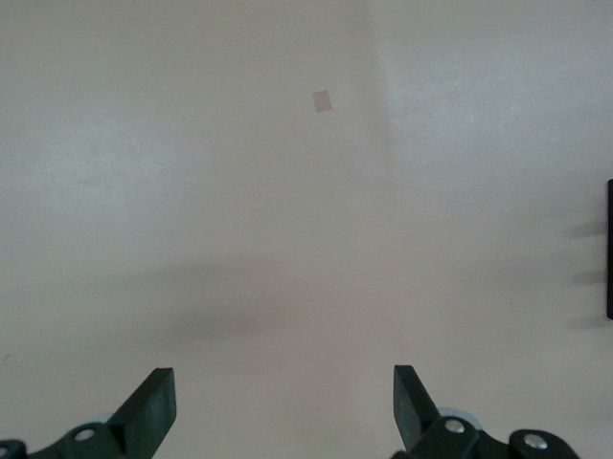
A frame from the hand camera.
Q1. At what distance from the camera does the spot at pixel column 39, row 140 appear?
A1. Close to 57.9 cm.

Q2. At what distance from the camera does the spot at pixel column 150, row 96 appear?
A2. Close to 56.6 cm.

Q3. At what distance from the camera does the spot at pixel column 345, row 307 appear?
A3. Close to 60.4 cm.

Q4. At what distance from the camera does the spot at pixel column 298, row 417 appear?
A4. Close to 63.3 cm.

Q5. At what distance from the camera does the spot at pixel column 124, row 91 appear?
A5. Close to 56.6 cm.

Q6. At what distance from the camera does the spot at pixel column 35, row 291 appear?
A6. Close to 61.4 cm.

